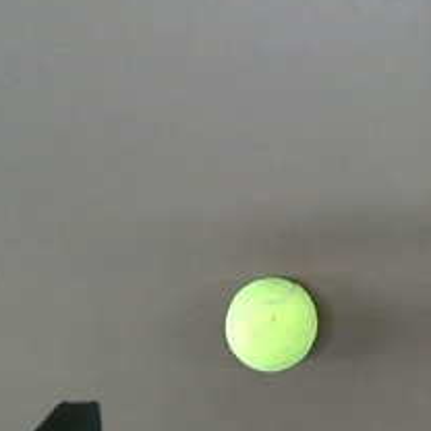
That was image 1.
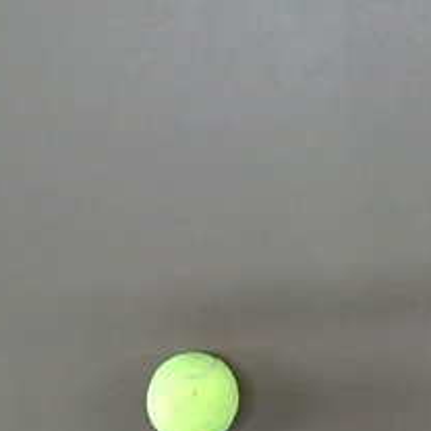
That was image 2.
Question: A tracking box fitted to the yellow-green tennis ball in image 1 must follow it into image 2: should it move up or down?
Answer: Down.

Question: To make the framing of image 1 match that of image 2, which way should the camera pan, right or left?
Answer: Right.

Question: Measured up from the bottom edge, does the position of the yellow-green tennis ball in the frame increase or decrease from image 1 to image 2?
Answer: Decrease.

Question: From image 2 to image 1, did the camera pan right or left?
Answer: Left.

